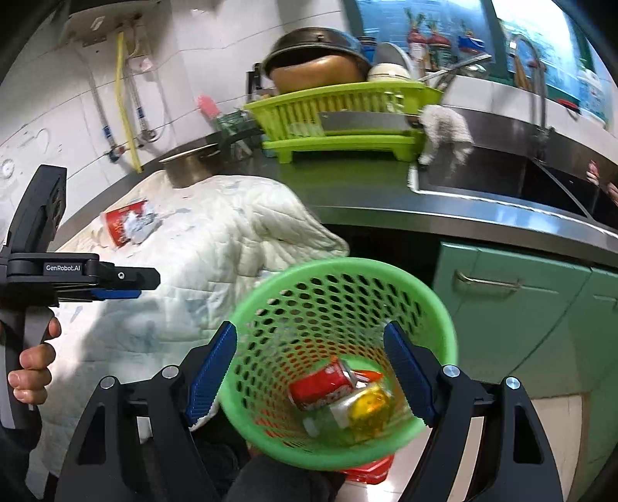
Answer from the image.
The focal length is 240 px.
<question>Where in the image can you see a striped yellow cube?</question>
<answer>I don't see the striped yellow cube anywhere in the frame.</answer>
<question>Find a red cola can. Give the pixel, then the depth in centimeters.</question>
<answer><323, 386>, 36 cm</answer>
